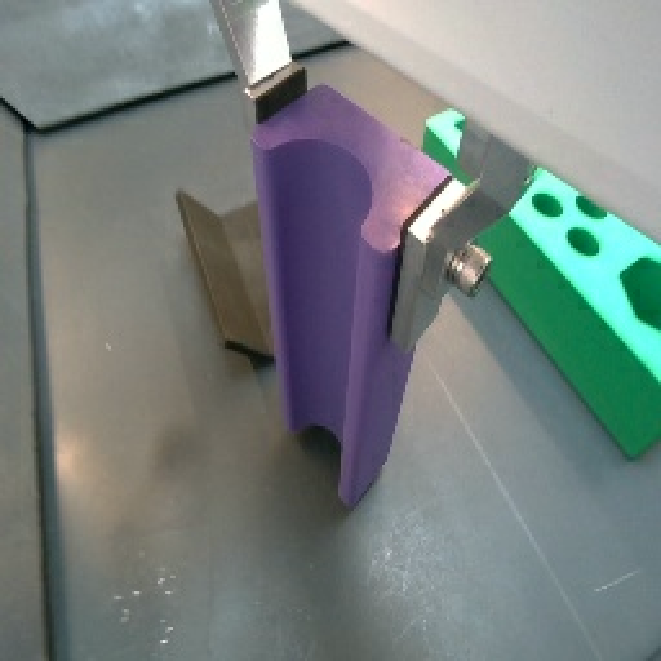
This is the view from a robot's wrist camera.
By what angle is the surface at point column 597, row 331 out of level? 89°
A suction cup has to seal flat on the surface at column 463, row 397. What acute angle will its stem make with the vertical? 0°
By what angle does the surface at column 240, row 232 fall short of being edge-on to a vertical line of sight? 89°
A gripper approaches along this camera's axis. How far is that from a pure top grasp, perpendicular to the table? 37°
